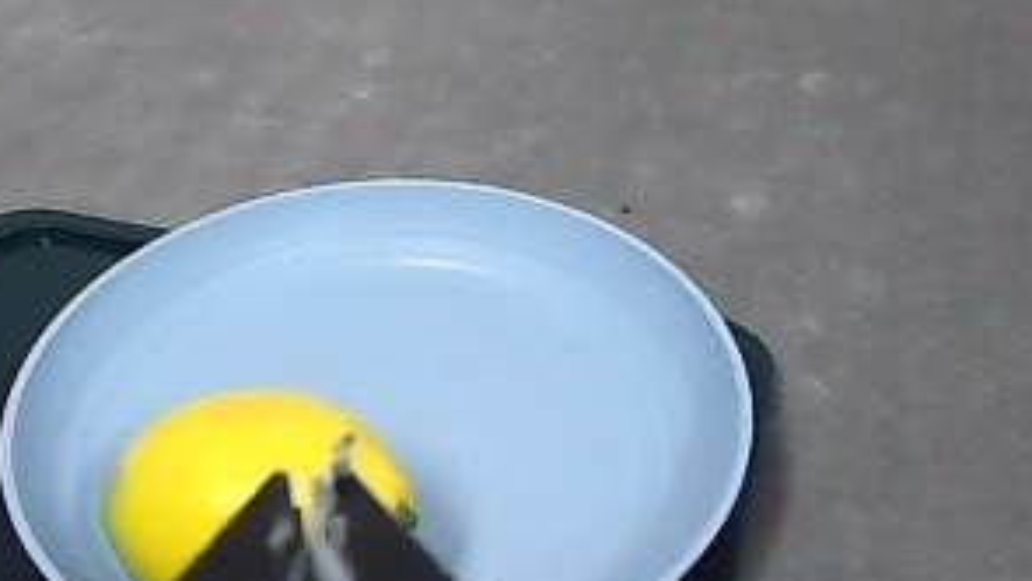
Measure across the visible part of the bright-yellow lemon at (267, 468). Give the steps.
Physical size: about 6.8 cm
Endpoints: (102, 517), (374, 438)
Size in the image = sqrt((374 - 102)^2 + (517 - 438)^2) = 283 px
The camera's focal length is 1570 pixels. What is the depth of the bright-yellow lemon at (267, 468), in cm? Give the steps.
Depth = focal length * physical size / size in the image = 1570 * 6.8 / 283 = 37.7 cm
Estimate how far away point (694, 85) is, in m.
0.597
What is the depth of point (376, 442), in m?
0.379
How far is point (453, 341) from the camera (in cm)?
46.7
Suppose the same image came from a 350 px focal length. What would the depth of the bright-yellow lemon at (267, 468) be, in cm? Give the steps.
Depth = focal length * physical size / size in the image = 350 * 6.8 / 283 = 8.4 cm
